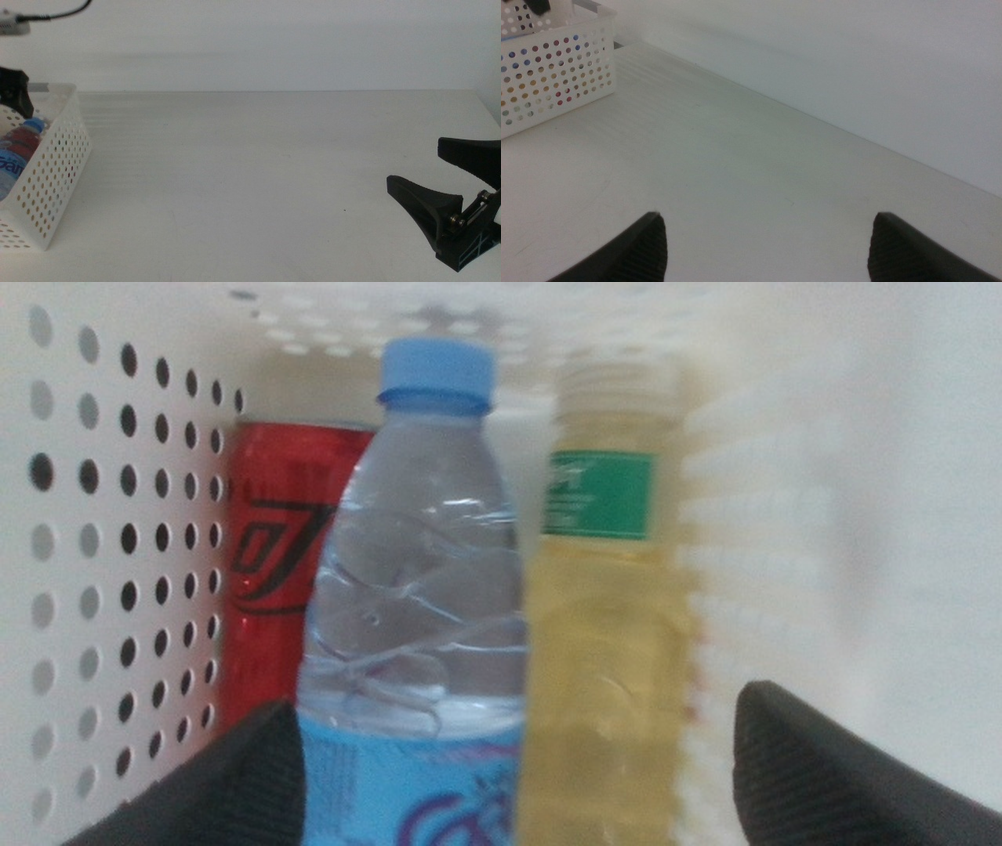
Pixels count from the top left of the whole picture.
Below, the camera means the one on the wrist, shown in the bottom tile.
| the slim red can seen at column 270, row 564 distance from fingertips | 15.5 cm |
